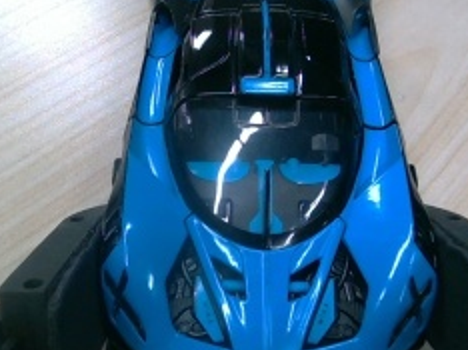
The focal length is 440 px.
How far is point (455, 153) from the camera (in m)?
0.130
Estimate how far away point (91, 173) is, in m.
0.125
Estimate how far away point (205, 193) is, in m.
0.081
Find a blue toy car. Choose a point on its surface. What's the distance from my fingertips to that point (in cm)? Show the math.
Where the fingertips would meet: at (255, 235), depth ≈ 11.4 cm
Blue toy car: at (269, 257), depth ≈ 7.7 cm
Ahead = object depth − fingertip depth = 7.7 − 11.4 = -3.7 cm
Right of the fingertips ≈ -0.1 cm
Down from the fingertips ≈ 0.2 cm
Straight-line distance = √(ahead² + right² + down²) = √((-3.7)² + (-0.1)² + 0.2²) = 3.7 cm
